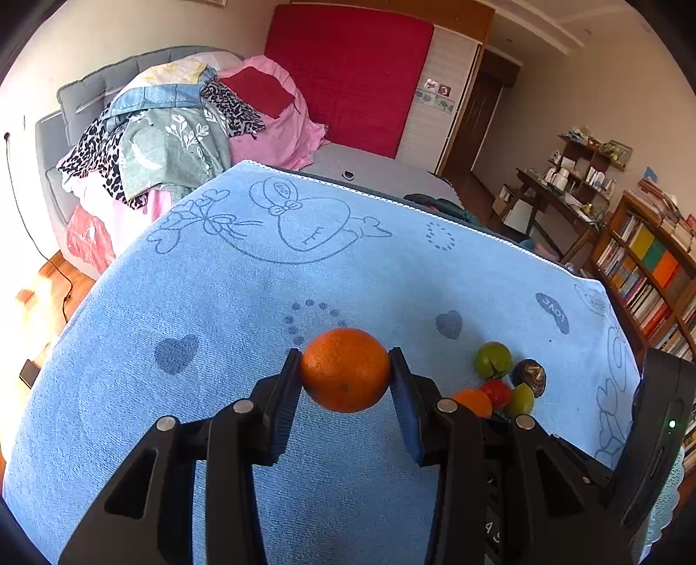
How far does the camera sit from the grey bed at (370, 170) in feet? A rough figure will do.
=> Approx. 5 ft
Please determine whether the blue towel at (261, 283) is closer to the camera than the desk at (557, 200).
=> Yes
Find the depth of the spot at pixel (526, 149). Measure in feet. A rough figure will do.
=> Approx. 9 ft
